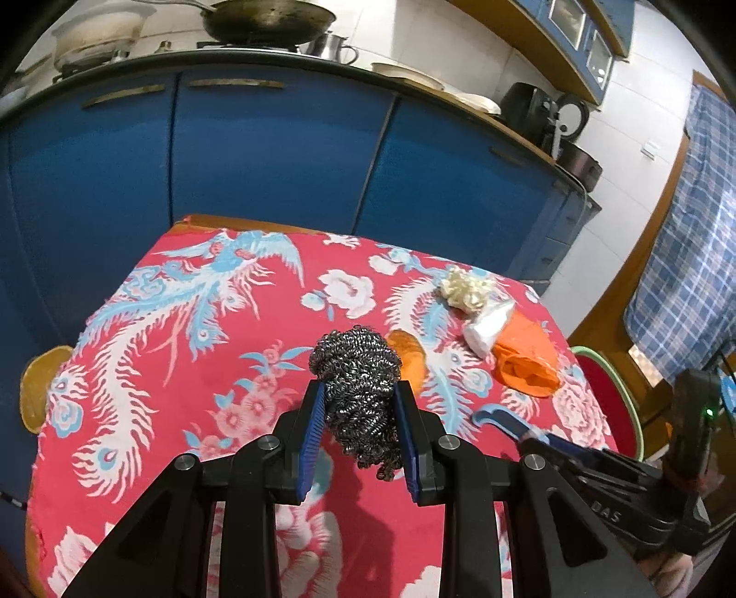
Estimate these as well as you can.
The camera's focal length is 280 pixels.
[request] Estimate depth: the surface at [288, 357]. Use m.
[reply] roughly 0.215 m
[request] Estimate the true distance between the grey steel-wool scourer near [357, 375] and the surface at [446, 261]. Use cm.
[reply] roughly 33.3 cm
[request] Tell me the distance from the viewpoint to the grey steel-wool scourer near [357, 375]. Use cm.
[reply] roughly 11.5 cm
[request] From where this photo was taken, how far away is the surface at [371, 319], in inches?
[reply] roughly 10.7 in
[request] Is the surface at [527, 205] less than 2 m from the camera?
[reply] yes
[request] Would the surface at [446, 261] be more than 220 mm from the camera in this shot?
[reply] yes
